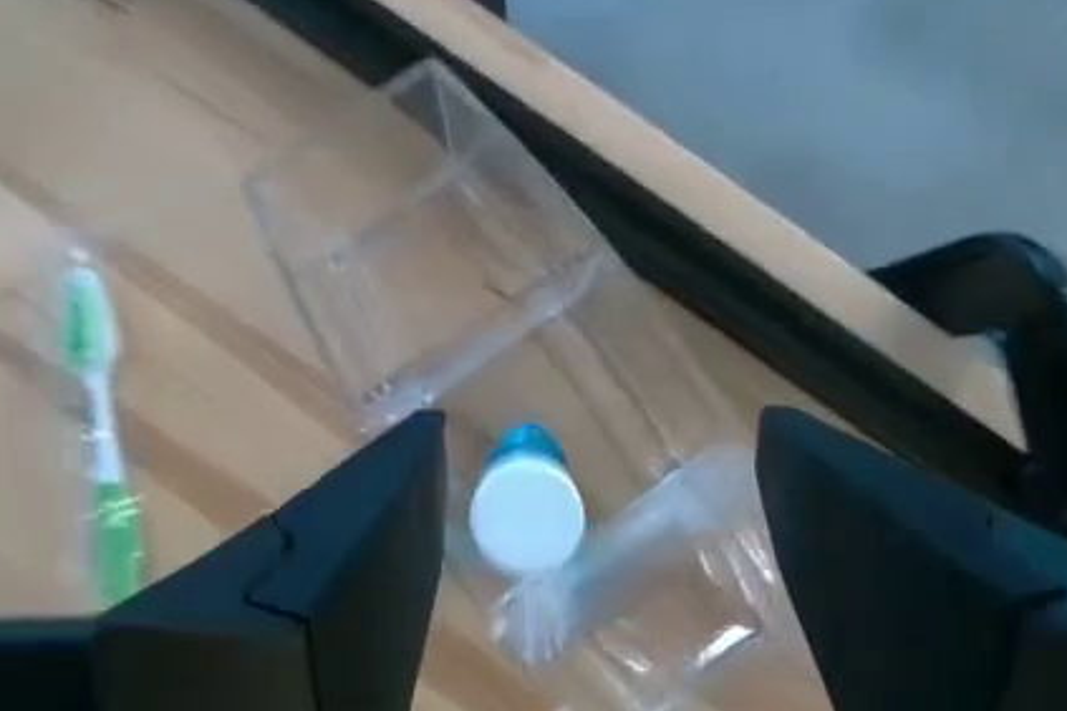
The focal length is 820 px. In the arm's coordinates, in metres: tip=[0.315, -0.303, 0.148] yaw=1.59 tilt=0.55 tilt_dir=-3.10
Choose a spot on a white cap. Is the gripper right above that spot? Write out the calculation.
White cap: pixel (528, 510)
Spot straight below the gripper: (576, 447)
Gap right in the image ≈ -0.013 m
Gap up in the image ≈ -0.013 m
Image right, in the arm's axes = (cos(yaw), sin(yaw)) = (cos(1.59), sin(1.59)) = (-0.019, 1.000)
Image up, in the arm's axes = (-sin(yaw), cos(yaw)) = (-1.000, -0.019)
Move = gap right × image right + gap up × image up = -0.013 × (-0.019, 1.000) + (-0.013) × (-1.000, -0.019) = (0.013, -0.013) m
Target = tip + move = (0.315, -0.303) + (0.013, -0.013) = (0.328, -0.316) m
Length of the move = √(0.013² + (-0.013)²) = 0.018 m
Lined up (within 0.02 m)? 0.018 < 0.02, so yes
